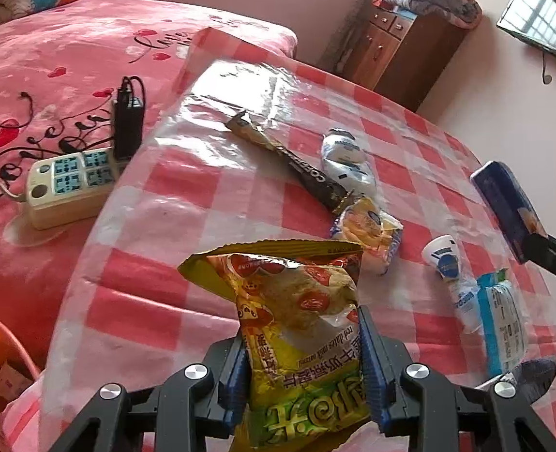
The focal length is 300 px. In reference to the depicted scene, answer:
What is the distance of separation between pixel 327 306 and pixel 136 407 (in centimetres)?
7.2

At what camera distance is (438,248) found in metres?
0.23

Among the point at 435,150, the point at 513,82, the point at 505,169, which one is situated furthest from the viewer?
the point at 513,82

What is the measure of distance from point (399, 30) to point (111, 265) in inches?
70.14

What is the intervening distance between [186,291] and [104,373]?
71 mm

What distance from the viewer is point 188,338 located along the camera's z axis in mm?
153

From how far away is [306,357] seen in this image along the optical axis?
3.63 inches

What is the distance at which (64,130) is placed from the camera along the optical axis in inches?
14.43

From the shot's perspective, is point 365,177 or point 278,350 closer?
point 278,350

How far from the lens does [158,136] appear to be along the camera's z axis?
25.3cm

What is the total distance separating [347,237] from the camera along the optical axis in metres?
0.23

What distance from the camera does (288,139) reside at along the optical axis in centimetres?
31.9

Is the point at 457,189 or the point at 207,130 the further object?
the point at 457,189

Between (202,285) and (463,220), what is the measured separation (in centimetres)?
36.3

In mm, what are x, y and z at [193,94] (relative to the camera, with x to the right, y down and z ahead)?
(-103, -156, 319)

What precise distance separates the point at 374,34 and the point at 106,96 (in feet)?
6.16

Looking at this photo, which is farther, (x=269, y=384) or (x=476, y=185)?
(x=476, y=185)

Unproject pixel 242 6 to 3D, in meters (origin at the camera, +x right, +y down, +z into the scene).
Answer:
(-0.349, -1.861, 2.007)

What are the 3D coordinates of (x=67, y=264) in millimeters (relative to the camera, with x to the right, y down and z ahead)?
(-210, 34, 238)

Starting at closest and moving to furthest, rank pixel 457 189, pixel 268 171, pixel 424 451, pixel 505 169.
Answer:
pixel 424 451 < pixel 505 169 < pixel 268 171 < pixel 457 189

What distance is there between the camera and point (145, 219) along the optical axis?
0.19 m

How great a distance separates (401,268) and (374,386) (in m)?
0.19

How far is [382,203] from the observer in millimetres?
299
